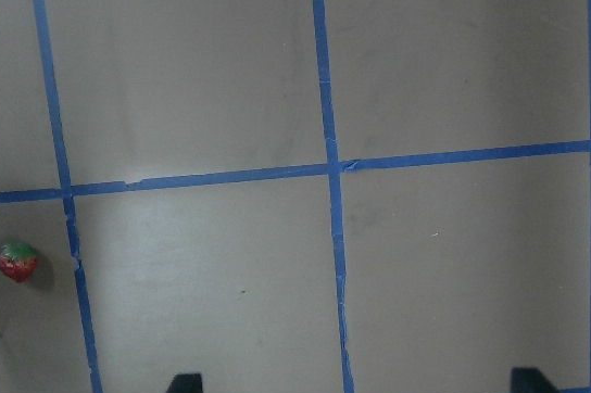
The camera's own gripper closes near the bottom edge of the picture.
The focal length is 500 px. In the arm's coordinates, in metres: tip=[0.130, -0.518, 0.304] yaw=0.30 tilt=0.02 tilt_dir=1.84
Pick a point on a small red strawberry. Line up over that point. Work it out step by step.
Small red strawberry: at (17, 256)
Where the gripper would land: (332, 236)
Gap right in the image ≈ -0.277 m
Gap up in the image ≈ -0.006 m
Image right, in the arm's axes = (cos(yaw), sin(yaw)) = (cos(0.30), sin(0.30)) = (0.955, 0.296)
Image up, in the arm's axes = (-sin(yaw), cos(yaw)) = (-0.296, 0.955)
Move = gap right * image right + gap up * image up = -0.277 * (0.955, 0.296) + (-0.006) * (-0.296, 0.955) = (-0.263, -0.088) m
Goal = tip + move = (0.130, -0.518) + (-0.263, -0.088) = (-0.133, -0.606) m
Length of the move = sqrt((-0.263)^2 + (-0.088)^2) = 0.277 m
Lined up before moving (within 0.02 m)? 0.277 >= 0.02, so no
